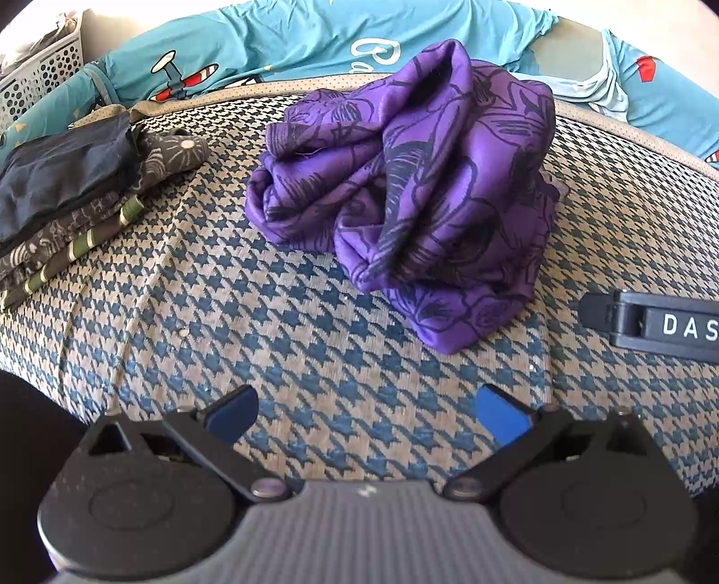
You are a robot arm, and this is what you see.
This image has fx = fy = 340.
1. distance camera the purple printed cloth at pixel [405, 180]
The camera is 16.0 centimeters from the purple printed cloth at pixel [405, 180].
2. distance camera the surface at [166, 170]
The camera is 30.3 centimeters from the surface at [166, 170].
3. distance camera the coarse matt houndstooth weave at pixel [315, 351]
The camera is 21.8 centimeters from the coarse matt houndstooth weave at pixel [315, 351].
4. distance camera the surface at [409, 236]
The camera is 16.2 centimeters from the surface at [409, 236].
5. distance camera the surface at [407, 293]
The camera is 21.5 centimeters from the surface at [407, 293].
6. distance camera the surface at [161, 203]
The camera is 32.1 centimeters from the surface at [161, 203].
